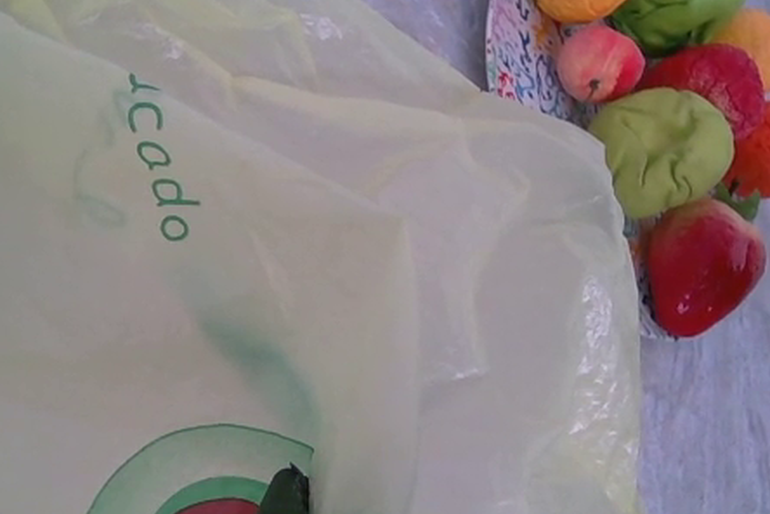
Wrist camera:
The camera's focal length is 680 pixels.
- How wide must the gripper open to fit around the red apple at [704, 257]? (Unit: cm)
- 5.6cm
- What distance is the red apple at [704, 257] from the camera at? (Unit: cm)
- 35.1cm
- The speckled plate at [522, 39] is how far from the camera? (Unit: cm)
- 36.7cm
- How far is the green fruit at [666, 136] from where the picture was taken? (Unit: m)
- 0.330m
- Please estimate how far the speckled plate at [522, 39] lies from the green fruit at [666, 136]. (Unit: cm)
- 9.2cm
